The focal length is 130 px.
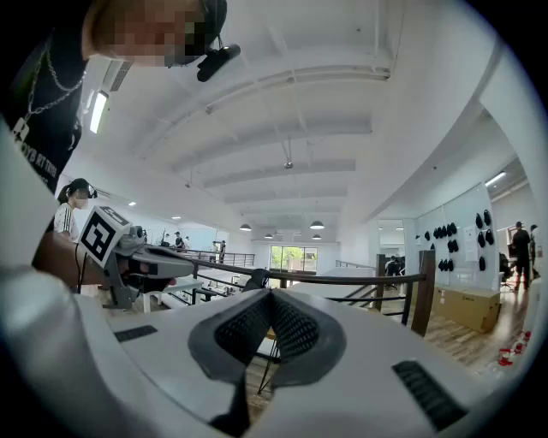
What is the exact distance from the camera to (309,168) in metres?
3.58

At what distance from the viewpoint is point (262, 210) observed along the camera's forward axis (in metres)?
5.97

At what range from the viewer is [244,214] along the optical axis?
6.20 meters

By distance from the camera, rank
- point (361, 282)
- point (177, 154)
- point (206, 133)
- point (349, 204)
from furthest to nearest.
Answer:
point (349, 204) > point (177, 154) > point (206, 133) > point (361, 282)

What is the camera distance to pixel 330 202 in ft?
17.39

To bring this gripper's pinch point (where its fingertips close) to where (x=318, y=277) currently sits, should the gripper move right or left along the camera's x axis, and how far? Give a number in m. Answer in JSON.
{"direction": "right", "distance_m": 0.462}

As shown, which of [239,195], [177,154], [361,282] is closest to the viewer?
[361,282]

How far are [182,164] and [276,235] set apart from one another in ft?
15.99

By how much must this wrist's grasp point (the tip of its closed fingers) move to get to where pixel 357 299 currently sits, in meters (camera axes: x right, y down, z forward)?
(0.844, 0.729, 0.939)

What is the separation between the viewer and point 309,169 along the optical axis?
11.751 ft

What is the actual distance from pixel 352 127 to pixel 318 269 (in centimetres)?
568.4

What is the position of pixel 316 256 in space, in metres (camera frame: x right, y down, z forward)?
(2.051, 1.662, 5.973)

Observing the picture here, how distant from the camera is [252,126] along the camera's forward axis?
7.618ft

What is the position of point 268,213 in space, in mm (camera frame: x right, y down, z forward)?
(-260, -395, 5919)

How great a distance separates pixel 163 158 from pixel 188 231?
10.534 feet

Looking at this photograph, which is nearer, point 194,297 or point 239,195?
point 194,297

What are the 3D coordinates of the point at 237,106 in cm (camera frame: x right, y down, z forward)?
(-67.3, -213.8, 186.2)

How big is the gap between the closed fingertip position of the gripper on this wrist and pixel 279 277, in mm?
1335

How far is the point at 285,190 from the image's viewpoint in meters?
4.90

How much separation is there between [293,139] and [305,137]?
352mm

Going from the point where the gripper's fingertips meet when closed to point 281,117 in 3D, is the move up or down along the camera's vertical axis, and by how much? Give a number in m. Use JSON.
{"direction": "up", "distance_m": 2.094}

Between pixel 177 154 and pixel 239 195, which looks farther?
pixel 239 195

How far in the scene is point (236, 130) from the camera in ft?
7.90

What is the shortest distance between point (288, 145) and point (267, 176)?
4.555 ft

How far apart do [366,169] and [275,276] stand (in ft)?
9.86

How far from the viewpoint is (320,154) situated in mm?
3036

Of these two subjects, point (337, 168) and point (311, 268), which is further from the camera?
point (311, 268)
